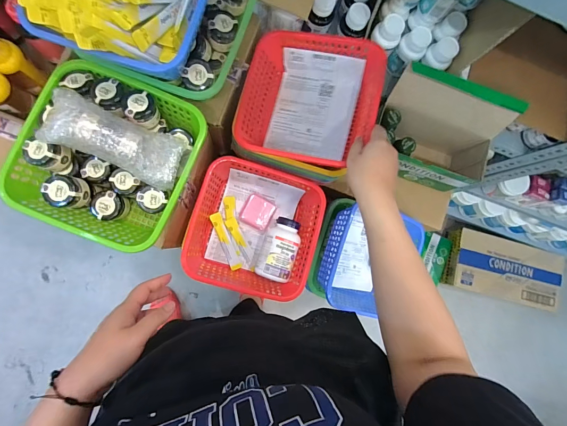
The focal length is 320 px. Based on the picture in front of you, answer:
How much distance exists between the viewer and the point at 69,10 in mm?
340

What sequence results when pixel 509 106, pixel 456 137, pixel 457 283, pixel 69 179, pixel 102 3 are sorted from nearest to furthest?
1. pixel 102 3
2. pixel 69 179
3. pixel 509 106
4. pixel 456 137
5. pixel 457 283

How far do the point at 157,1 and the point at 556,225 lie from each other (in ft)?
4.421

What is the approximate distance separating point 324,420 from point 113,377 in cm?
23.4

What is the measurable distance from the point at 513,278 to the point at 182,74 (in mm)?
1452

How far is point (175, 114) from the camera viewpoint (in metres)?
0.474

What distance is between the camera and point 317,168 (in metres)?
0.559

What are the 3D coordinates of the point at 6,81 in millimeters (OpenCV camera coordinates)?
(-369, -176, 427)

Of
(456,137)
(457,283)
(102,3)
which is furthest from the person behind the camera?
(457,283)

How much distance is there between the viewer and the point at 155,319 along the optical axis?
0.368 metres

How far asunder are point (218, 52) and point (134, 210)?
0.911 ft

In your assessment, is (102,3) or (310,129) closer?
(102,3)

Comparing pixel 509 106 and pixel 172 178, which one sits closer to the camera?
pixel 172 178

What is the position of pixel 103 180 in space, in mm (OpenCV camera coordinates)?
(-271, -49, 482)

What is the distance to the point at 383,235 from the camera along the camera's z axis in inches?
16.23

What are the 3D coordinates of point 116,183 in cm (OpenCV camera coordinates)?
(-24.2, -4.3, 46.2)

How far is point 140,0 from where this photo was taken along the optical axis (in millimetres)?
364

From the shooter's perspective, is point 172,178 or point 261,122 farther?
point 261,122

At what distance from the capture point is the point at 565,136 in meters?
0.611

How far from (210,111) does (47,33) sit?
0.736ft

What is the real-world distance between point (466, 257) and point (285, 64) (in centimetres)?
112.4

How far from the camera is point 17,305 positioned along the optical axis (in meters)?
1.192

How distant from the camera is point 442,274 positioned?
1330mm
